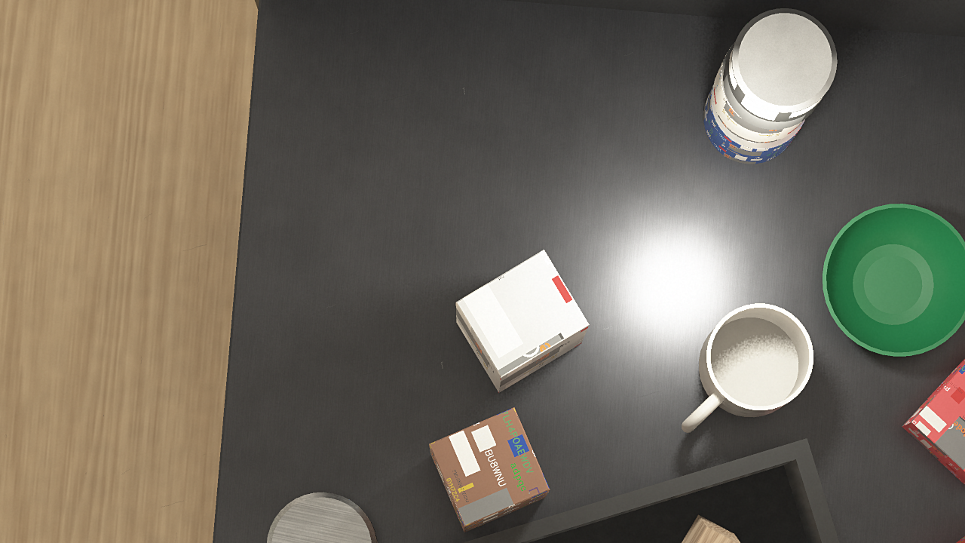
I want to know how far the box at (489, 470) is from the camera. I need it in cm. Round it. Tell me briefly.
298 cm, roughly.
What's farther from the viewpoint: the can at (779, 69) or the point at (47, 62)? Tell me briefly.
The point at (47, 62) is more distant.
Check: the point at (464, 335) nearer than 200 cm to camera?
no
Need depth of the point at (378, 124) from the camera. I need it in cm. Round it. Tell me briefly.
The camera is 320 cm from the point at (378, 124).
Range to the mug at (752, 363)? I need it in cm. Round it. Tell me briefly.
The depth is 318 cm.
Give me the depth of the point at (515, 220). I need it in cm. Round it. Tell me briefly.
Approximately 319 cm.
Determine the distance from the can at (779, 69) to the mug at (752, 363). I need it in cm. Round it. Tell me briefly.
Just about 38 cm.
